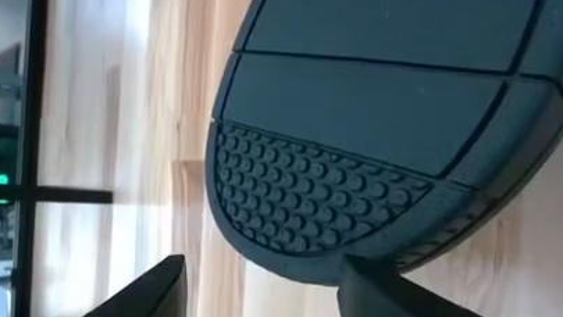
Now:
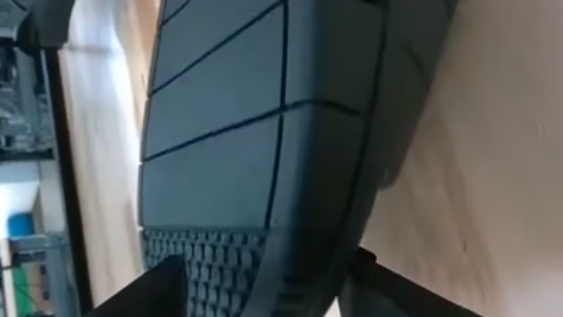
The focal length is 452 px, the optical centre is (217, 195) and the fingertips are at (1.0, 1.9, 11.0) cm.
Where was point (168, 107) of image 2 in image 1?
[298, 7]
